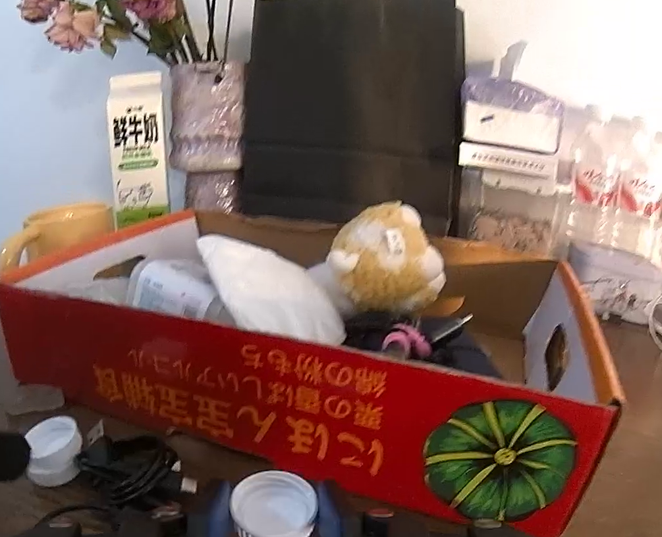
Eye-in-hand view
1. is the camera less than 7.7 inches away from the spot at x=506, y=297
No.
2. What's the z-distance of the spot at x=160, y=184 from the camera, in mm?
The spot at x=160, y=184 is at a depth of 611 millimeters.
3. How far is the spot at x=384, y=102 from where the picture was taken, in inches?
The depth of the spot at x=384, y=102 is 20.8 inches.
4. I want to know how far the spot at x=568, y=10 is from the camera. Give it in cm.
The camera is separated from the spot at x=568, y=10 by 51.4 centimeters.
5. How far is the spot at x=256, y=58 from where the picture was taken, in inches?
The camera sees the spot at x=256, y=58 at a depth of 22.3 inches.
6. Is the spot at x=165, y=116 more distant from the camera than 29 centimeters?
Yes.
